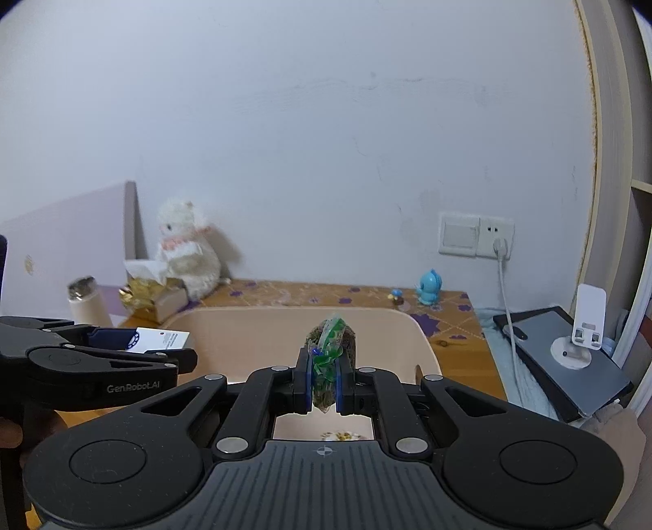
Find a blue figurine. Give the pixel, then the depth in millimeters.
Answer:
[429,287], 582 millimeters

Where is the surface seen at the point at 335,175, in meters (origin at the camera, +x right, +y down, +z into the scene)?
(0.020, -0.228, 0.605)

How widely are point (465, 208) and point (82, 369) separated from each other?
65.6 centimetres

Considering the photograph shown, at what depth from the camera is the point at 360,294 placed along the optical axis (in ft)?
2.137

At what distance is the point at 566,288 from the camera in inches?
23.30

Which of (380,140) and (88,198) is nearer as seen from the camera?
(380,140)

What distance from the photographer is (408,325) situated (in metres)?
0.330

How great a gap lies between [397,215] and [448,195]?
12.0 centimetres

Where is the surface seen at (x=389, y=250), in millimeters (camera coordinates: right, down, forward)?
(138, -76, 650)

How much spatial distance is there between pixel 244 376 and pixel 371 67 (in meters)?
0.606

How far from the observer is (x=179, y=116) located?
59.7cm

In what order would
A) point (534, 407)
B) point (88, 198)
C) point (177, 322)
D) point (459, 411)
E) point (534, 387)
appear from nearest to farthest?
1. point (459, 411)
2. point (177, 322)
3. point (534, 407)
4. point (534, 387)
5. point (88, 198)

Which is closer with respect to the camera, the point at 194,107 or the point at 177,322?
the point at 177,322

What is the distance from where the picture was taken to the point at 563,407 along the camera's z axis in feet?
1.193

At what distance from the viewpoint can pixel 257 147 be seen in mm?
606

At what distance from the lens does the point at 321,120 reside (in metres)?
0.560

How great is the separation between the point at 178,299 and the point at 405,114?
607 millimetres

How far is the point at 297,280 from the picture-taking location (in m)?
0.725
